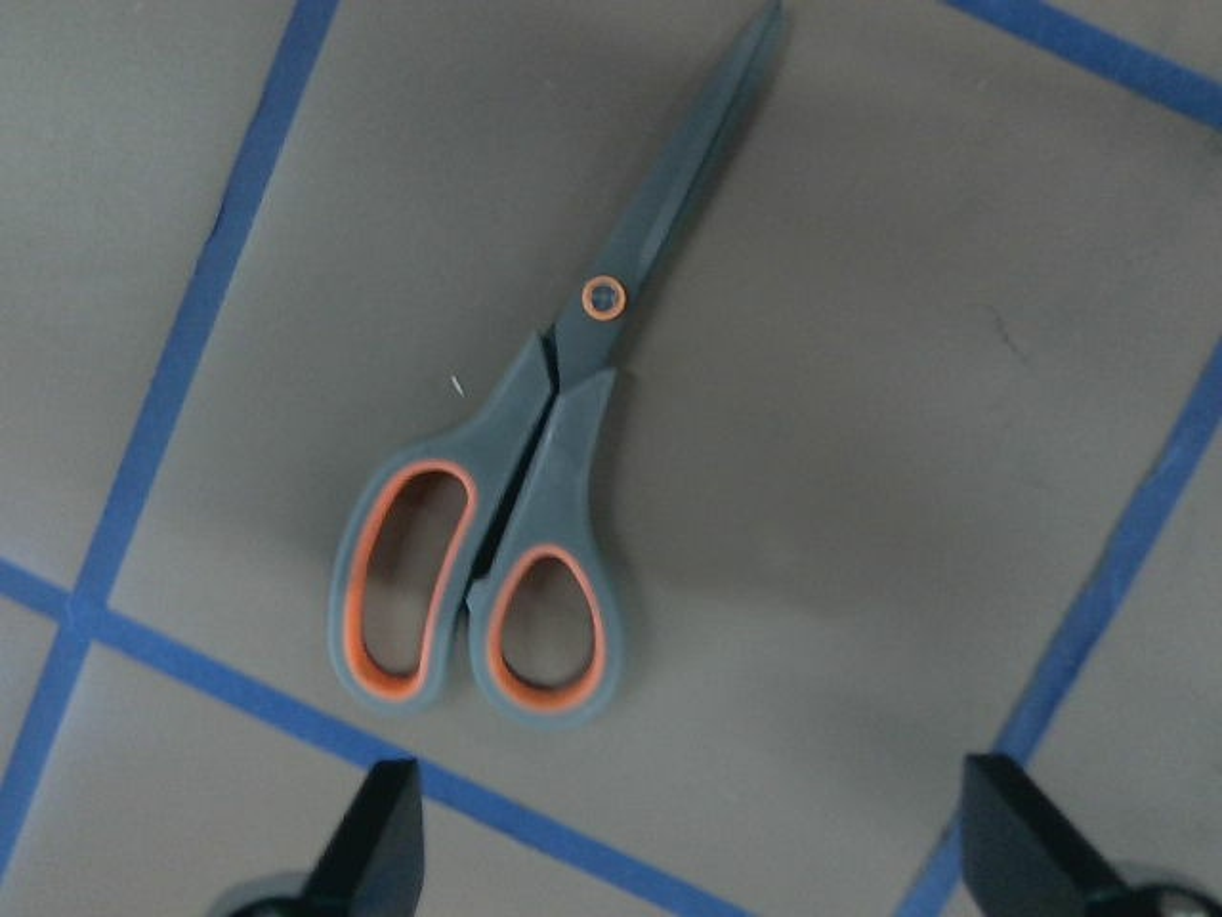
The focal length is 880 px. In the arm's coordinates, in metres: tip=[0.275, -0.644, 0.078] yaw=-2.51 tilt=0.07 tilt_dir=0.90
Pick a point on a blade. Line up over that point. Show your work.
Blade: pixel (583, 342)
Spot straight below the gripper: (683, 643)
Error right in the image ≈ -0.024 m
Error up in the image ≈ 0.079 m
Image right, in the arm's axes = (cos(yaw), sin(yaw)) = (cos(-2.51), sin(-2.51)) = (-0.807, -0.590)
Image up, in the arm's axes = (-sin(yaw), cos(yaw)) = (0.590, -0.807)
Move = error right × image right + error up × image up = -0.024 × (-0.807, -0.590) + 0.079 × (0.590, -0.807) = (0.066, -0.050) m
Goal = tip + move = (0.275, -0.644) + (0.066, -0.050) = (0.341, -0.694) m
Distance to move = √(0.066² + (-0.050)²) = 0.083 m
Lined up already (within 0.02 m)? 0.083 ≥ 0.02, so no
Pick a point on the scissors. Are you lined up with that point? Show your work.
Scissors: pixel (520, 459)
Spot straight below the gripper: (683, 643)
Error right in the image ≈ -0.041 m
Error up in the image ≈ 0.050 m
Image right, in the arm's axes = (cos(yaw), sin(yaw)) = (cos(-2.51), sin(-2.51)) = (-0.807, -0.590)
Image up, in the arm's axes = (-sin(yaw), cos(yaw)) = (0.590, -0.807)
Move = error right × image right + error up × image up = -0.041 × (-0.807, -0.590) + 0.050 × (0.590, -0.807) = (0.063, -0.016) m
Goal = tip + move = (0.275, -0.644) + (0.063, -0.016) = (0.338, -0.660) m
Distance to move = √(0.063² + (-0.016)²) = 0.065 m
Lined up (within 0.02 m)? 0.065 ≥ 0.02, so no
